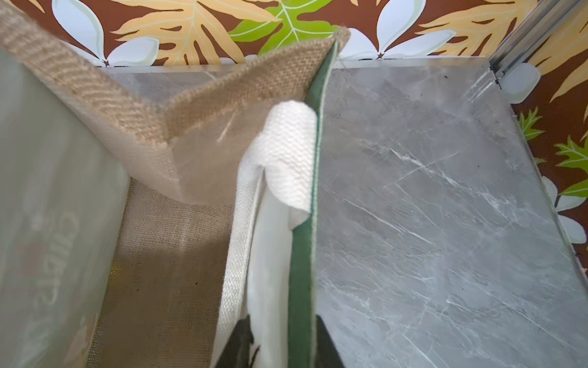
The camera sees the surface at 400,168 at a depth of 37.9 cm.
The camera sees the surface at 475,158 at a depth of 39.6 cm.
The camera sees the surface at 423,79 at a depth of 44.7 cm.
The camera sees the surface at 508,76 at a depth of 50.9 cm.
The camera sees the surface at 498,92 at a depth of 44.6 cm.
The camera sees the surface at 256,340 at a depth of 8.6 cm.
The actual distance between the surface at 400,168 and the surface at 161,329 is close to 36.9 cm.
